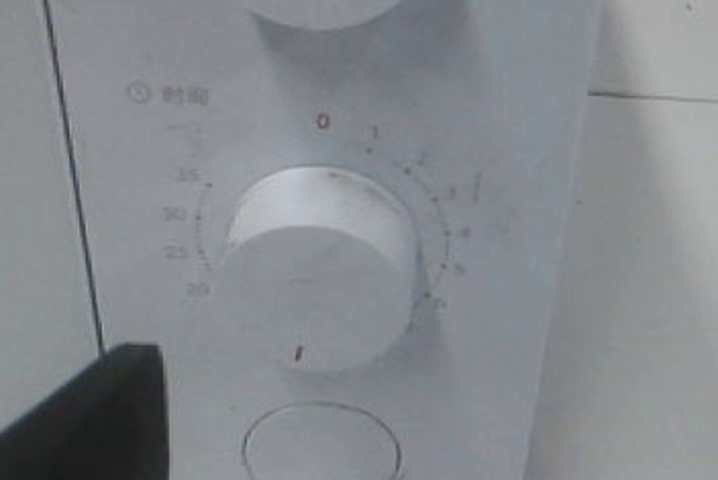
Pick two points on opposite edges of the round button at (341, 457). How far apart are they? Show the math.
Actual size ≈ 3.5 cm
Edge pixels: (243, 457), (398, 457)
Size in the image = 398 - 243 = 155 px
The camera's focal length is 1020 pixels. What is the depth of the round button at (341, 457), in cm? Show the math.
Distance from the camera = focal length × actual size / size in the image = 1020 × 3.5 / 155 = 23.0 cm
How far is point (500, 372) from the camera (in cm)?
21.8
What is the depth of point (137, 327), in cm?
21.0
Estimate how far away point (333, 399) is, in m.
0.221
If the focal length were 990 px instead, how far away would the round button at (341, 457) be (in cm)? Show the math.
Distance from the camera = focal length × actual size / size in the image = 990 × 3.5 / 155 = 22.4 cm
